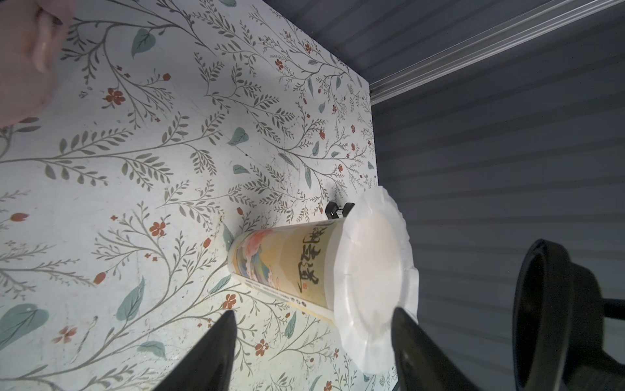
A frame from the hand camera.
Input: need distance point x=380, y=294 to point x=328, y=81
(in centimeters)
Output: 38.8
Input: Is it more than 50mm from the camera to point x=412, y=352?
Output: Yes.
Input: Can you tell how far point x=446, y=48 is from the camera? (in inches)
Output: 18.7
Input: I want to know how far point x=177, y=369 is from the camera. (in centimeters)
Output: 6.5
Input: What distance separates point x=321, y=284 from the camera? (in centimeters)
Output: 14.4
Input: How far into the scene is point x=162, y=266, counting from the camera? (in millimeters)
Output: 204
